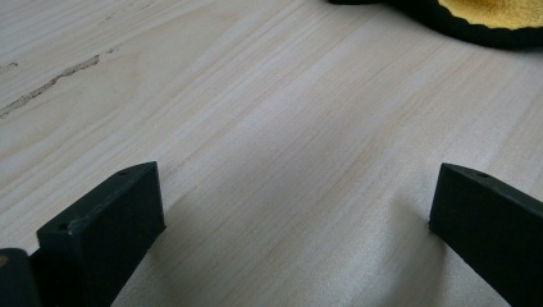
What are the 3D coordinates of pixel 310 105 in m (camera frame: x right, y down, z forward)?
(0.017, -0.021, 0.120)

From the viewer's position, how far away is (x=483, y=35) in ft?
0.44

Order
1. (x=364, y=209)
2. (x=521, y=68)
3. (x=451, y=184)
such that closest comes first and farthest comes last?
(x=451, y=184)
(x=364, y=209)
(x=521, y=68)

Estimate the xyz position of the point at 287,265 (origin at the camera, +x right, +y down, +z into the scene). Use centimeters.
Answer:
(0.6, 3.7, 9.1)

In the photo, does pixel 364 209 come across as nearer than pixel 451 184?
No

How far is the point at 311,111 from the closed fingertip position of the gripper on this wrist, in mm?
26

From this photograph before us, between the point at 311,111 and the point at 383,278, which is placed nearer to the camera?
the point at 383,278

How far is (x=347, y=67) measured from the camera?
130 mm

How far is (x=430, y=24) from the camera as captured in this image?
143mm

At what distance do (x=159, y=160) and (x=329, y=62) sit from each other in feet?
0.29

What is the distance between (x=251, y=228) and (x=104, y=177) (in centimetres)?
6.0

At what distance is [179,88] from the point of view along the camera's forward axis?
4.88 inches

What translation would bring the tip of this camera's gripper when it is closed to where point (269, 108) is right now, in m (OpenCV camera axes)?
(-0.011, -0.026, 0.007)

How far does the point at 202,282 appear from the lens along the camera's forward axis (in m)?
0.09

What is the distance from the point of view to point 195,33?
0.14 metres

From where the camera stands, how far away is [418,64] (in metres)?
0.13

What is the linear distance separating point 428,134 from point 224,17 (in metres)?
0.11

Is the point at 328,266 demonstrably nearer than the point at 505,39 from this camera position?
Yes

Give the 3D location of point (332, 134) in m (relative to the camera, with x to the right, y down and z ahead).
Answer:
(0.025, -0.007, 0.113)

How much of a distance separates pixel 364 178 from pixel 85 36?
5.93 inches

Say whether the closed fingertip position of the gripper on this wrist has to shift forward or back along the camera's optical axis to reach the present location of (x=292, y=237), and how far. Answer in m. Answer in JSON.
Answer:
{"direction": "back", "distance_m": 0.018}

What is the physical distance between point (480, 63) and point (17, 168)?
206mm

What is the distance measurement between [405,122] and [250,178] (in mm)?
69

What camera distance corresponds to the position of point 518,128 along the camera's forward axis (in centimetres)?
11.4

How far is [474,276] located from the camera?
0.292 feet

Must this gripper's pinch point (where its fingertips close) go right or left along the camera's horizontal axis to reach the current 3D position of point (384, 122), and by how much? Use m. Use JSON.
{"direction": "right", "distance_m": 0.037}

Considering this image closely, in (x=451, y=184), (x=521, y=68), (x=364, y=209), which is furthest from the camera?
(x=521, y=68)
